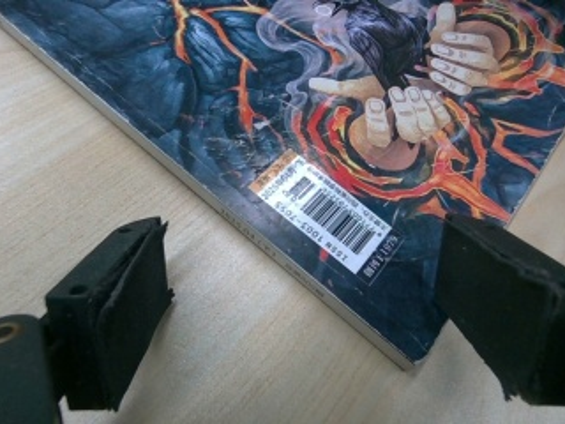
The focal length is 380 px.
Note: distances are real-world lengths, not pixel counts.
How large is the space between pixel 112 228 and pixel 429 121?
0.362ft

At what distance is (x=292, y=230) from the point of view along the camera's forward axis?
4.24 inches

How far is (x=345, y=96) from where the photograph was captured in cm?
13.5

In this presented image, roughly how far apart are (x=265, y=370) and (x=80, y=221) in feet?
0.222

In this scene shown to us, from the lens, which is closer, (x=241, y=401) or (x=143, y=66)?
(x=241, y=401)

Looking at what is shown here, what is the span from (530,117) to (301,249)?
0.104m

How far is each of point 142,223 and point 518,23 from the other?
0.178 metres

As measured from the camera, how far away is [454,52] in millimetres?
155

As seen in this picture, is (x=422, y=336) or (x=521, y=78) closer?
(x=422, y=336)

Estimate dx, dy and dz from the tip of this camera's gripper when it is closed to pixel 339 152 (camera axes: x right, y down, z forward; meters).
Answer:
(0.012, -0.026, 0.009)

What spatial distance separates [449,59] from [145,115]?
11.7cm

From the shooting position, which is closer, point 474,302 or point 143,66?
point 474,302

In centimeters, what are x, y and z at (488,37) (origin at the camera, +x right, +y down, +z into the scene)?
(8.6, -7.3, 16.1)

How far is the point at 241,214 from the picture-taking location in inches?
4.27

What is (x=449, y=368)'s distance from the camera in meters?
0.103

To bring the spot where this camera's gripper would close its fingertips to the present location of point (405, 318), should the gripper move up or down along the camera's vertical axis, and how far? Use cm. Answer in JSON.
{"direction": "down", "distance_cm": 2.0}

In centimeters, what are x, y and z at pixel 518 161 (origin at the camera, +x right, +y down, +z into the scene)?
(7.9, -1.7, 13.1)

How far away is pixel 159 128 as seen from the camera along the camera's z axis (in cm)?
11.9

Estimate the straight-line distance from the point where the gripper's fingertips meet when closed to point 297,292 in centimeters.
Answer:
1.6

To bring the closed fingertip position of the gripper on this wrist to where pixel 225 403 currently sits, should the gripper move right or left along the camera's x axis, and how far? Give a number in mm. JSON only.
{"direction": "left", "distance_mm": 20}

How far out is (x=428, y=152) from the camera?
0.128 meters

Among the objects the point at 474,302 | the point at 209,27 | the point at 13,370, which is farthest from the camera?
the point at 209,27

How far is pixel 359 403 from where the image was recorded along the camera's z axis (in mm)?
96

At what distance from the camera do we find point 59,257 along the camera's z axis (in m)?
0.105

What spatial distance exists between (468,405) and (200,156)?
0.328ft

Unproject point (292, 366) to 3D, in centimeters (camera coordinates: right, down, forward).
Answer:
(0.2, 4.0, 9.9)

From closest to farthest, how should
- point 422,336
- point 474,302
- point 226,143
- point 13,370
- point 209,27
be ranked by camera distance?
point 13,370 < point 474,302 < point 422,336 < point 226,143 < point 209,27
